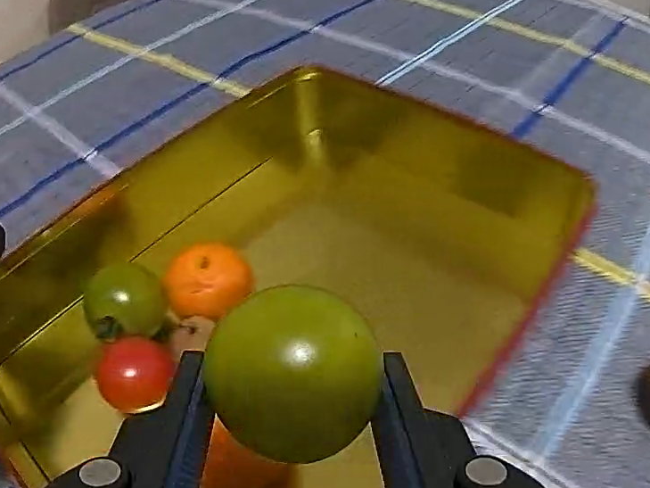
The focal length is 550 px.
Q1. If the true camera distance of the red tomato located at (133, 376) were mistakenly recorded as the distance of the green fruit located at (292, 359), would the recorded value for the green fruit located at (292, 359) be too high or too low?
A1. Too high

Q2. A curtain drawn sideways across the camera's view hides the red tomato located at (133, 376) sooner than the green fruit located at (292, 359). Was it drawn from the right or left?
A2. Left

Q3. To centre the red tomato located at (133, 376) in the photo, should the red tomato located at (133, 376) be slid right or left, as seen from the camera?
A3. Right

